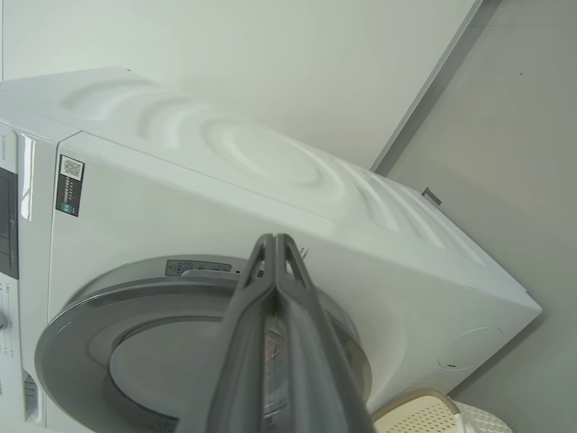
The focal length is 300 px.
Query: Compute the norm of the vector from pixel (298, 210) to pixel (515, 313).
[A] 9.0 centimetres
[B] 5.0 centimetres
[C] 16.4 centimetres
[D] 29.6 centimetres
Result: [D] 29.6 centimetres
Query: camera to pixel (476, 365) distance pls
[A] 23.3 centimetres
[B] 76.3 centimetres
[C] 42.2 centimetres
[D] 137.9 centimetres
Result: [C] 42.2 centimetres
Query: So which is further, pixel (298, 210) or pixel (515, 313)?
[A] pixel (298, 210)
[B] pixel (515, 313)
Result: [B] pixel (515, 313)
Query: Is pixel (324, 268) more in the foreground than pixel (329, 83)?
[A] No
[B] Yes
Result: [B] Yes
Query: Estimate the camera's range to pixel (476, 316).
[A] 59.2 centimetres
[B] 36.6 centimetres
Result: [B] 36.6 centimetres
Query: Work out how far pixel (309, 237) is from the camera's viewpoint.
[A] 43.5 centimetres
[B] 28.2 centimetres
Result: [B] 28.2 centimetres
